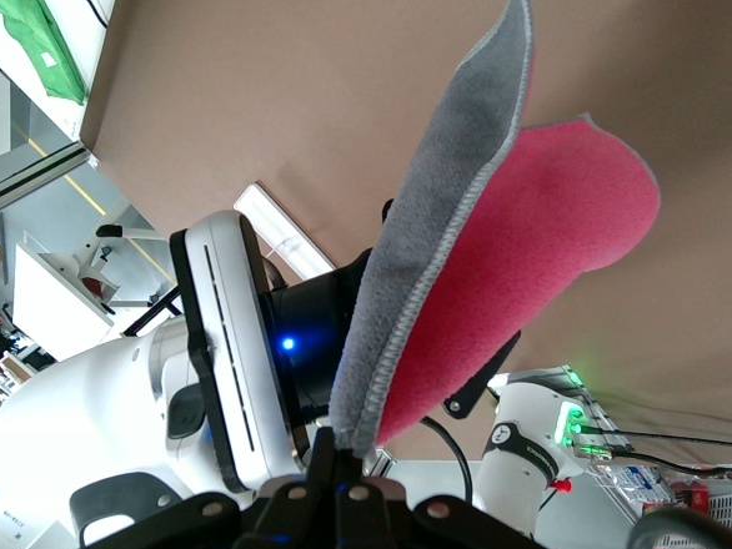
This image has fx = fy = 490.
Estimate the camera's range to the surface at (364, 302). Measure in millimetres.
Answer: 167 mm
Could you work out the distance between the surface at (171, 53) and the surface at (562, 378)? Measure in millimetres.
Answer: 889 mm
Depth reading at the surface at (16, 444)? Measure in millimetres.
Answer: 298 mm
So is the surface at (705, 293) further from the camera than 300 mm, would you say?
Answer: Yep
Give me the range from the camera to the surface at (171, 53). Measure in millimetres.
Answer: 840 mm
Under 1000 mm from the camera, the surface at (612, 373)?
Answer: Yep
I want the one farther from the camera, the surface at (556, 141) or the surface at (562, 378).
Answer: The surface at (562, 378)
